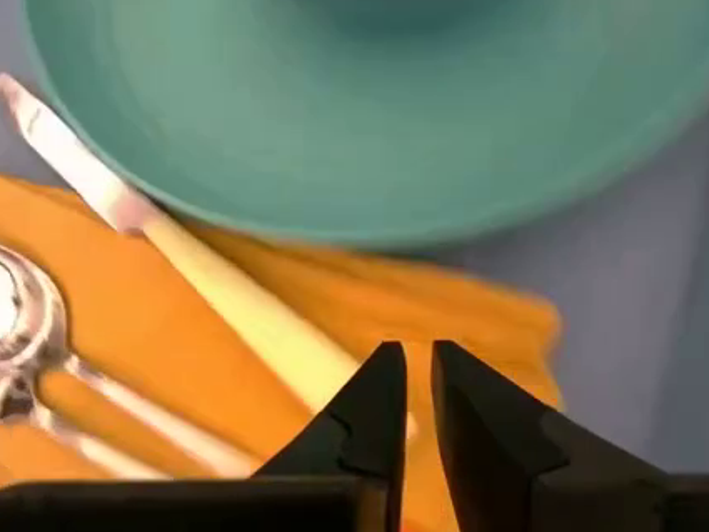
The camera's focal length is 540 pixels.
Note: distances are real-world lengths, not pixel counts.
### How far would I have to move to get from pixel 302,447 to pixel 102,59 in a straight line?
18.0 cm.

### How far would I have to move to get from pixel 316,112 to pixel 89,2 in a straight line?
9.4 cm.

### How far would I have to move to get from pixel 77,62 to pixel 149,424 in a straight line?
12.3 cm.

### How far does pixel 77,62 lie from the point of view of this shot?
18.2 cm.

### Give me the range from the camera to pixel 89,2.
19.7 cm.

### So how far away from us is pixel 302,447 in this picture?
6.5 cm.

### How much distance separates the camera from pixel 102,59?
19.2 cm.

